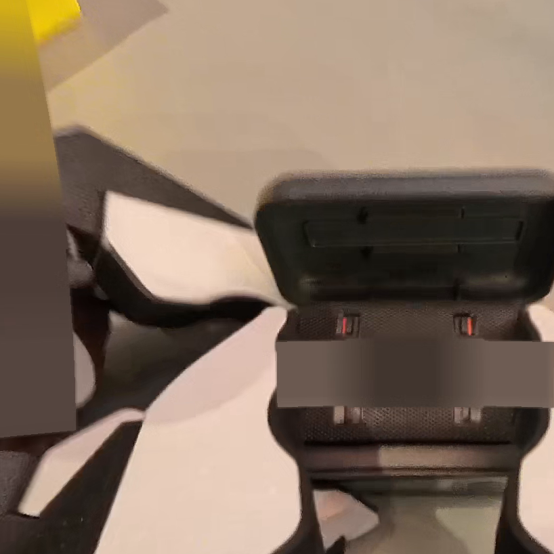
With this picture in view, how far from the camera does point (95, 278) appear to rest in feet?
0.516

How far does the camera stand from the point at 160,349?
22.1 centimetres

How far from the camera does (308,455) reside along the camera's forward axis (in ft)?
0.448

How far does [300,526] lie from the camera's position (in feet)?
0.230

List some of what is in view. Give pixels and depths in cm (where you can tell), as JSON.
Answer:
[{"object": "batteries", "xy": [414, 422]}, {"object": "open lid", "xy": [414, 239], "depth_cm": 13.2}]

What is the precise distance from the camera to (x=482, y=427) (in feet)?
0.405

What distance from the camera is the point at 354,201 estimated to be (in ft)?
0.411
